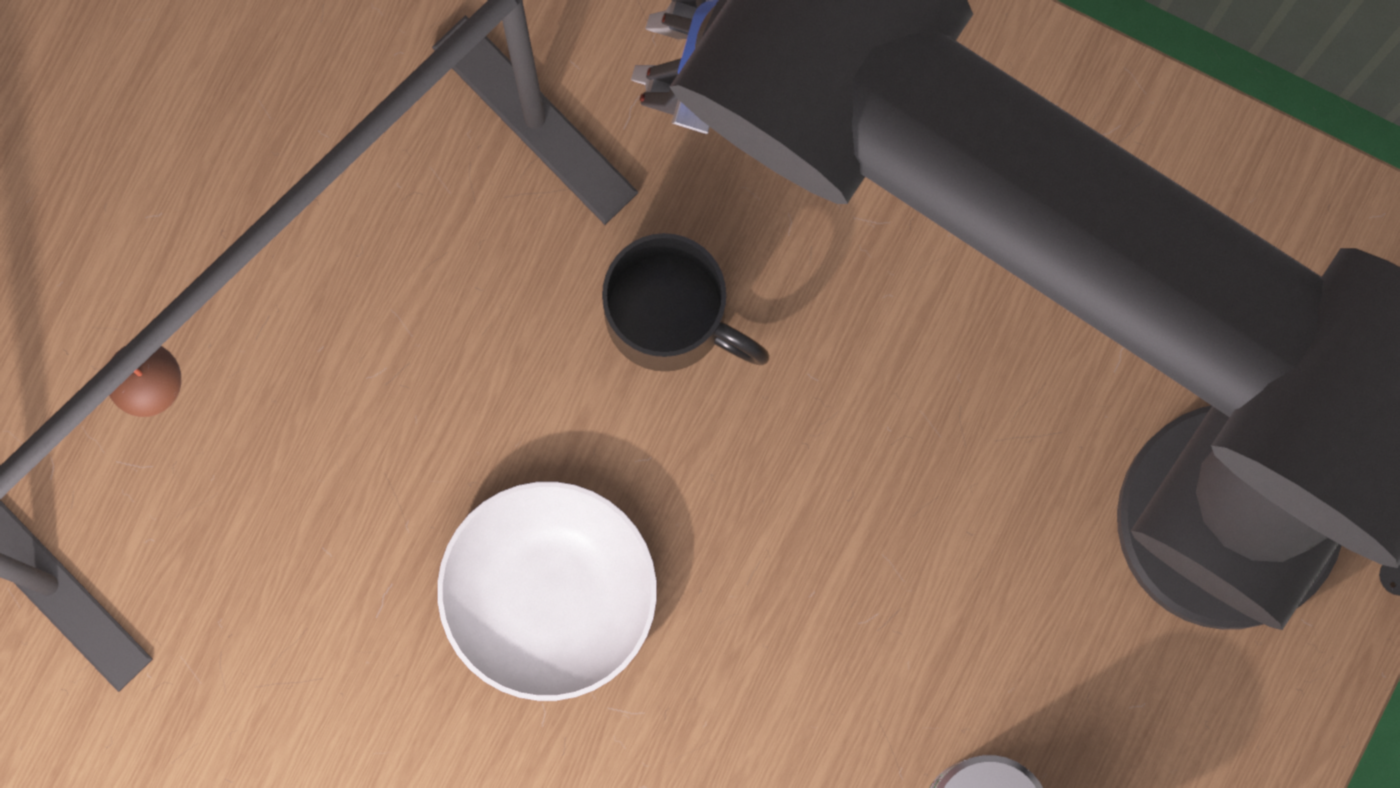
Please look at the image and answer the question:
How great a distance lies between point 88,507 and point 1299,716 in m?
0.784

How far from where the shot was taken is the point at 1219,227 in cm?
234.2

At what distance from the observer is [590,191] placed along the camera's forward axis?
9.972 ft

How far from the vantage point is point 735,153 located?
305.4cm

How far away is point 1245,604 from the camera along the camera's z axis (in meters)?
2.851

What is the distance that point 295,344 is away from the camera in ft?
9.980

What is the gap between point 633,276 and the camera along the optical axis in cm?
304.2

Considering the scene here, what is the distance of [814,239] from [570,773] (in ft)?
1.234

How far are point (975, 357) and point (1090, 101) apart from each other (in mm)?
182

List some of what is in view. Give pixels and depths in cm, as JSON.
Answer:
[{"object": "mug", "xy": [670, 305], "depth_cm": 304.1}, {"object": "ball", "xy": [150, 386], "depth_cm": 265.1}]

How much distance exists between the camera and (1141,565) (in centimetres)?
299.5

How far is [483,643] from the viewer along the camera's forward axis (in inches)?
118.48

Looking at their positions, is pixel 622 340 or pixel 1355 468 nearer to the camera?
pixel 1355 468

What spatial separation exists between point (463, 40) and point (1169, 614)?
27.29 inches

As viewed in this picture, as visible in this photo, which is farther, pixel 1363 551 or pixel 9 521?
pixel 9 521

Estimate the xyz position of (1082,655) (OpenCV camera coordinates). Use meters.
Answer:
(0.244, 0.167, 3.024)

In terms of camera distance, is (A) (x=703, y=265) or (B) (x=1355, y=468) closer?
(B) (x=1355, y=468)

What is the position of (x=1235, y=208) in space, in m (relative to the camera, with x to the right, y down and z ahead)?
(0.345, -0.119, 3.052)
